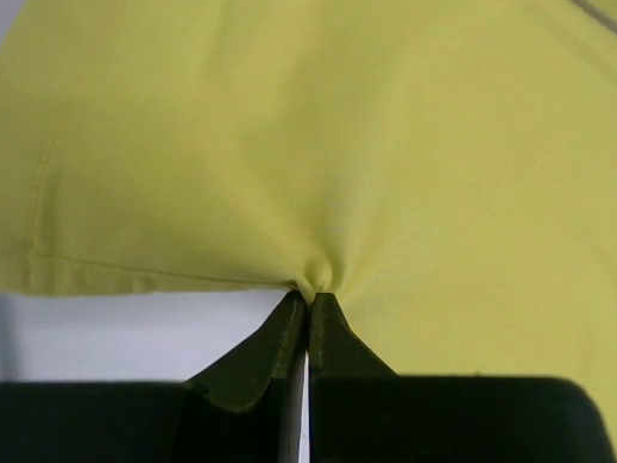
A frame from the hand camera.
the depth at the cloth at (325, 138)? Use a full sentence. Looking through the camera, the cloth at (325, 138) is about 7.7 inches away.
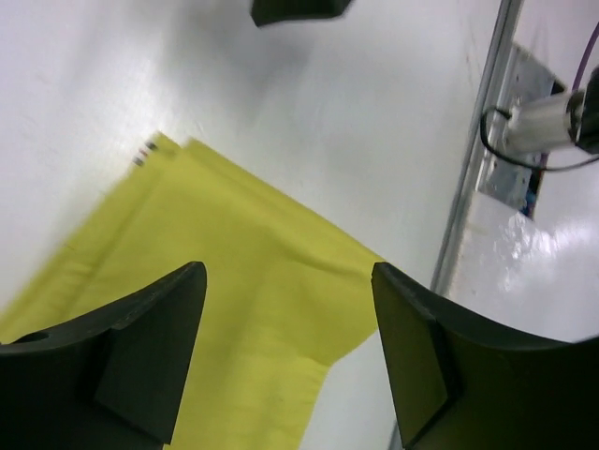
the depth at the yellow cloth at (215, 281)? Use a full sentence. Looking through the camera, the yellow cloth at (215, 281) is about 12.6 inches away.
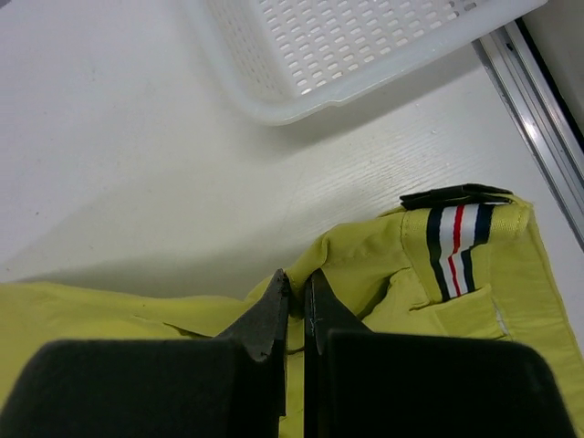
the depth at the metal rail at (547, 119)? Use a full sentence. Looking through the camera, the metal rail at (547, 119) is about 12.2 inches away.
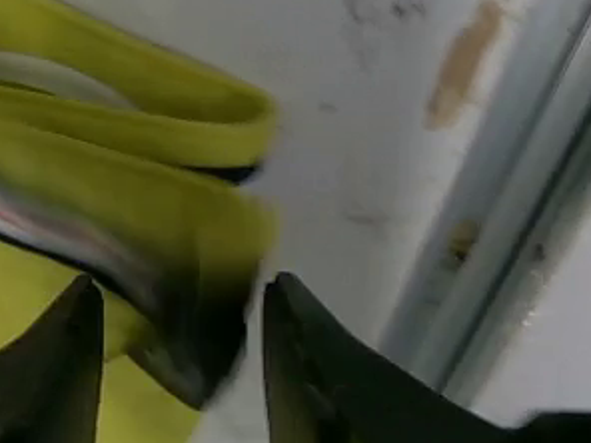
the depth at the spot at (84, 102)? Use a full sentence. Looking through the camera, the spot at (84, 102) is about 6.4 inches away.
